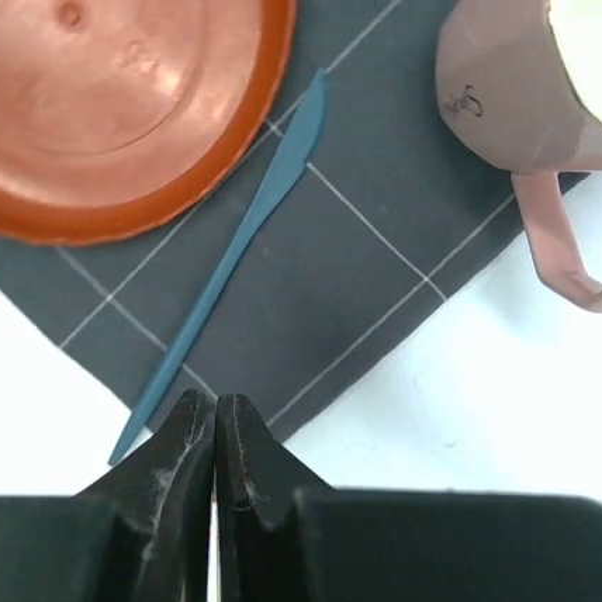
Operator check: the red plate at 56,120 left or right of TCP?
left
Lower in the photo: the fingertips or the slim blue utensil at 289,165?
the fingertips
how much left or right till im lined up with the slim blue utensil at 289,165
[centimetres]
right: 2.8 centimetres
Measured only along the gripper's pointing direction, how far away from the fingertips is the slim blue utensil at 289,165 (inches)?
4.5 inches
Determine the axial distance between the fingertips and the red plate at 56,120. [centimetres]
12.8 centimetres
